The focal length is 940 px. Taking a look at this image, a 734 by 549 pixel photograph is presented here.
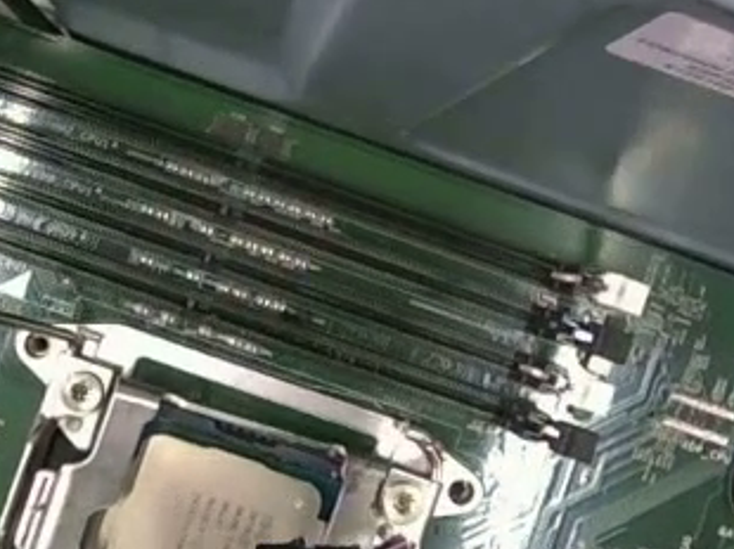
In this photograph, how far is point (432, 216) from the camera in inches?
7.92

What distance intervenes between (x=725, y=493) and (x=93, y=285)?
0.470 feet

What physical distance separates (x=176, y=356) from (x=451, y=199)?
0.219 feet

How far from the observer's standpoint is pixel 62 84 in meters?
0.19

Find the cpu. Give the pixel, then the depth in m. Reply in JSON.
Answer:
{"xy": [183, 545], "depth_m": 0.190}

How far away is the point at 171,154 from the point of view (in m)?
0.19

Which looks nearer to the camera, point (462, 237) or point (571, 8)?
point (571, 8)

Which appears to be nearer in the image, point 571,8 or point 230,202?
point 571,8

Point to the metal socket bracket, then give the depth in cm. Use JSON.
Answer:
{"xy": [58, 417], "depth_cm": 18.9}

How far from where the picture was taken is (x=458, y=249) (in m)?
0.20

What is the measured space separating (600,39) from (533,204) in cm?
10.1

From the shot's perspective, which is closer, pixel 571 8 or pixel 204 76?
pixel 571 8

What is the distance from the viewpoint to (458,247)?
0.660 ft

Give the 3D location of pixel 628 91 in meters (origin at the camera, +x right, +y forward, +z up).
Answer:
(0.030, 0.113, 0.022)

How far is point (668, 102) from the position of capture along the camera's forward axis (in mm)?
113

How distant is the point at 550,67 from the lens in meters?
0.11

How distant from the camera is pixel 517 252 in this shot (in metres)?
0.20

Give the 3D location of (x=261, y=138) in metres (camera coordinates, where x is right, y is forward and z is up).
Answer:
(-0.022, 0.196, 0.029)
